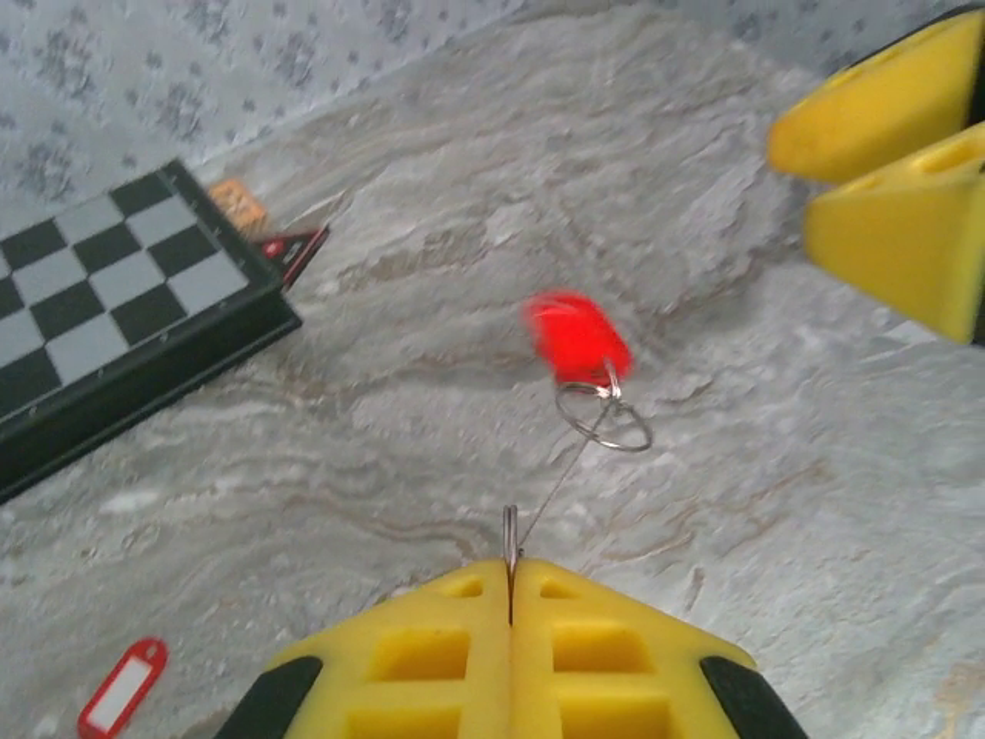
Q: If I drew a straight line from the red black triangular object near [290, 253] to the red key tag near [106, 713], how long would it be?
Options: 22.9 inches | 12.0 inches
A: 12.0 inches
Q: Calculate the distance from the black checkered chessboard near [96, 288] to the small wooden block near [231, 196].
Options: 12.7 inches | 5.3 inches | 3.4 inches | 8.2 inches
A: 5.3 inches
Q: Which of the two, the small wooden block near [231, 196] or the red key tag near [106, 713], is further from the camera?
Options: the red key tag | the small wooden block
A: the small wooden block
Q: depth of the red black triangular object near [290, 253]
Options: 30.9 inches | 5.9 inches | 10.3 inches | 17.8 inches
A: 17.8 inches
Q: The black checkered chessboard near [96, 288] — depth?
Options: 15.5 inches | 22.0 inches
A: 15.5 inches
